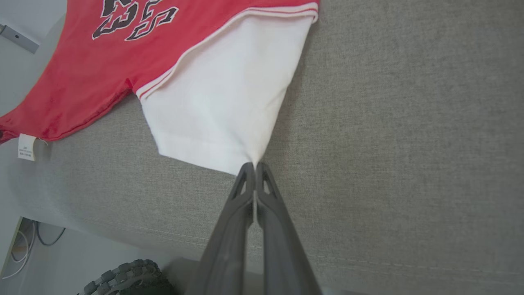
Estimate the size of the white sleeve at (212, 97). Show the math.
True size ≈ 11.8 cm
Endpoints: (189, 162), (243, 17)
Size in the image = √((243 − 189)² + (162 − 17)²) = 155 px
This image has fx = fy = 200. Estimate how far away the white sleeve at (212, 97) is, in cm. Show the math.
Distance = focal length × true size / size in the image = 200 × 11.8 / 155 = 15.2 cm
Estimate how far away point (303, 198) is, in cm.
13.0
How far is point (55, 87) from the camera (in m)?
0.24
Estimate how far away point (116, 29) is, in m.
0.23
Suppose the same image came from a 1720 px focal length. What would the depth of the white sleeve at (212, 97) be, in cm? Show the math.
Distance = focal length × true size / size in the image = 1720 × 11.8 / 155 = 130.9 cm
